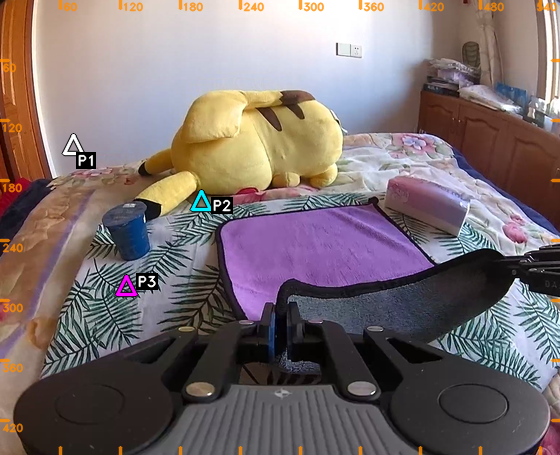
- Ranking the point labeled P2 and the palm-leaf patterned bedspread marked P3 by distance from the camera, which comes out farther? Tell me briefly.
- The point labeled P2 sits farther back.
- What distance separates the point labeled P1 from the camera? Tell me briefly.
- It's about 1203 millimeters away.
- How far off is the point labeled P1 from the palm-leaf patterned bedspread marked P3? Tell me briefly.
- Straight line: 1481 millimeters.
